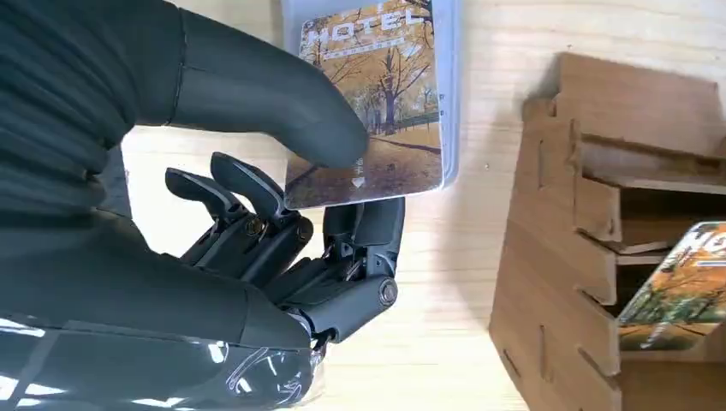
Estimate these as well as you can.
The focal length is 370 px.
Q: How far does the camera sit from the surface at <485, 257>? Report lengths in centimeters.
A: 24 cm
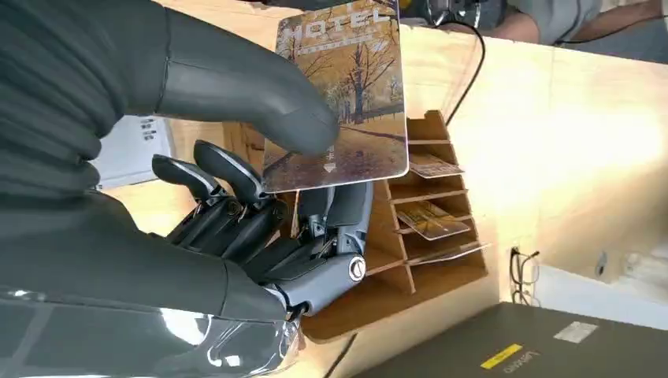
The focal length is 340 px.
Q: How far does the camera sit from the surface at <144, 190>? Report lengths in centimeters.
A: 27 cm
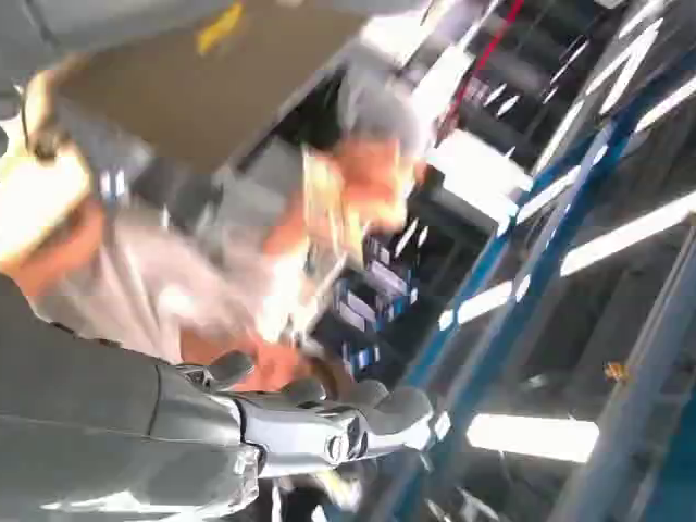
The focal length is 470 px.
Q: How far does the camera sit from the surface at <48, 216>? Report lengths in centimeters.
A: 63 cm
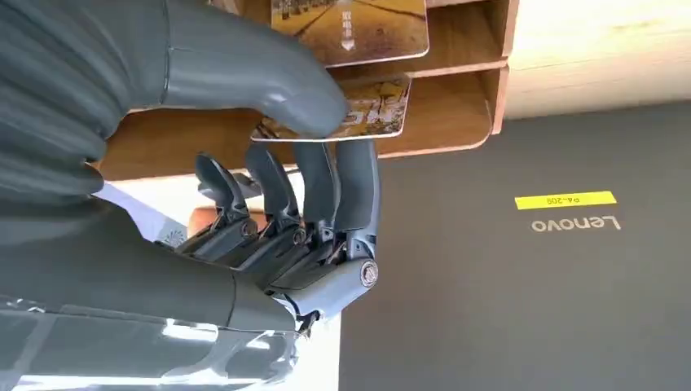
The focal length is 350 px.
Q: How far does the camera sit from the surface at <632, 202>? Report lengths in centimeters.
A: 26 cm
